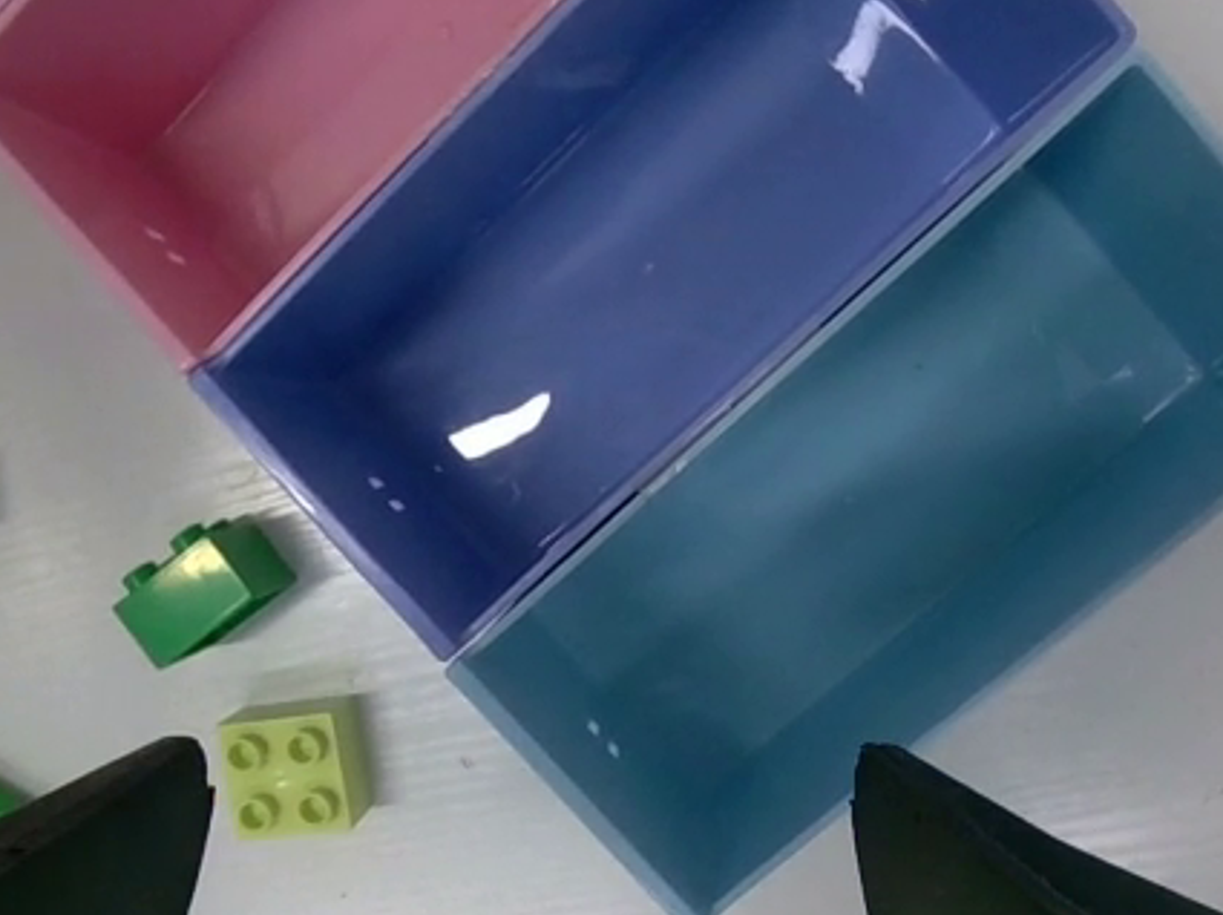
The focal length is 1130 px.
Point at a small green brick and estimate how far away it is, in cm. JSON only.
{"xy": [228, 574], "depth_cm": 26.6}
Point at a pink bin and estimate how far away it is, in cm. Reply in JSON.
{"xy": [202, 99], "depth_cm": 27.5}
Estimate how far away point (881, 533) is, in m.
0.279
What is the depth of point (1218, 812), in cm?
28.4
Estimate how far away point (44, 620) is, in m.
0.306
